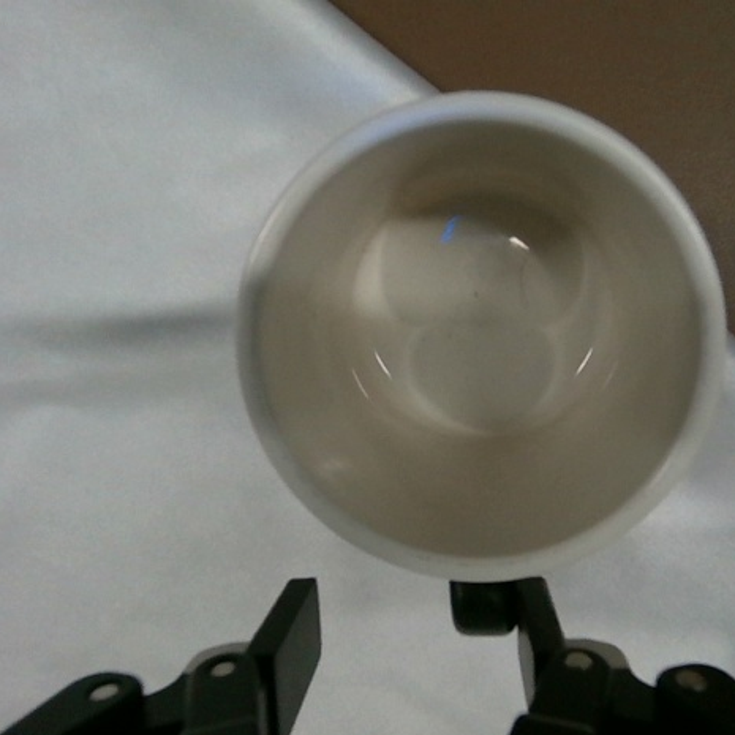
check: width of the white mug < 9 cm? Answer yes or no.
No
